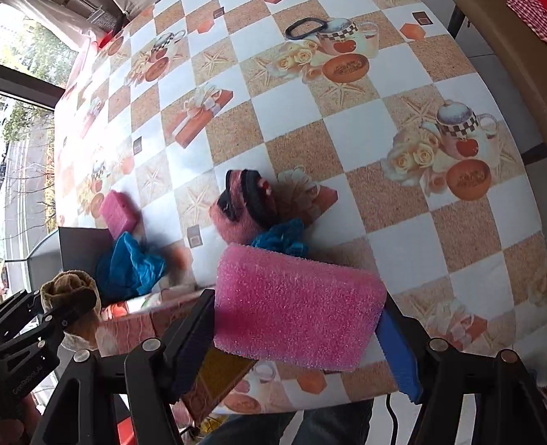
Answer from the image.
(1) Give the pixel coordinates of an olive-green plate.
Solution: no olive-green plate in view
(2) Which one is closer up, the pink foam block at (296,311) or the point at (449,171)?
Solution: pink foam block at (296,311)
